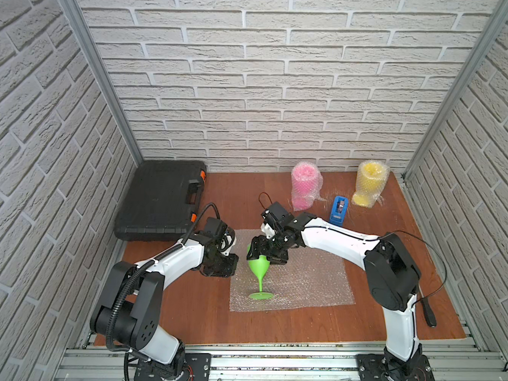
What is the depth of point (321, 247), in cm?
63.4
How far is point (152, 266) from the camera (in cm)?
50.5
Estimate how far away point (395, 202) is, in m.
1.137
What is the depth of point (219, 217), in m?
0.849
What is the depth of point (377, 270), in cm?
50.5
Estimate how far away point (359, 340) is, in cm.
81.4
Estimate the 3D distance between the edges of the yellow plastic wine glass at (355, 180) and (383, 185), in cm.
9.7
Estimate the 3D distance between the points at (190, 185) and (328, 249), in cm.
67.8
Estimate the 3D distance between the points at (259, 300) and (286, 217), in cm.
30.9
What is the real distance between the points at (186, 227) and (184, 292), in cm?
21.6
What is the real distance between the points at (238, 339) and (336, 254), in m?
0.427
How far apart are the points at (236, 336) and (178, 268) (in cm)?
37.2
